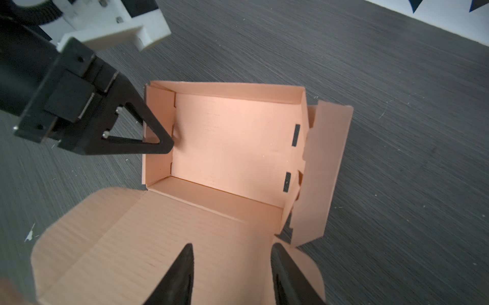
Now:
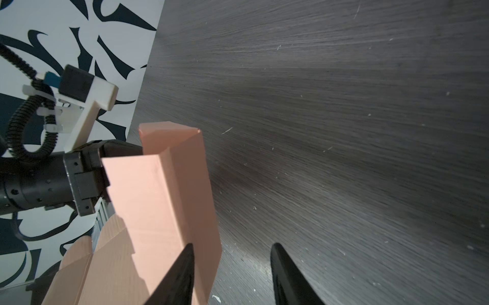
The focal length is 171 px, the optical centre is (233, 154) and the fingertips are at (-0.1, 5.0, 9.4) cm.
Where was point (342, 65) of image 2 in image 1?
[364, 146]
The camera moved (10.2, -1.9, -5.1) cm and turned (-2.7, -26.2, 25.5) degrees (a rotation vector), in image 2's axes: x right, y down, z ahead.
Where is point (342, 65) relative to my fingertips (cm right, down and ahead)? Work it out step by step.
Same point in image 1: (364, 146)
Lens distortion: small
Corrected for the turn = (364, 146) rotated by (2.7, 26.2, -25.5) degrees = (539, 4)
Disparity in x = 539 - 342 = 197 px
Pixels from centre = 539 - 233 = 306 px
Depth = (focal length * move right - pixels from centre * move ahead) / disparity = (171 * 10.2 - 306 * (-5.1)) / 197 = (1744.2 - (-1560.6)) / 197 = 3304.8 / 197 = 16.8 cm
Right of the camera ≈ 10.8 cm
Down from the camera ≈ -8.2 cm
From the fingertips = (right, down, depth) - fingertips = (10.8, -8.2, 16.8) - (-0.1, 5.0, 9.4) = (10.9, -13.2, 7.4) cm
Is that point where the fingertips would close? no
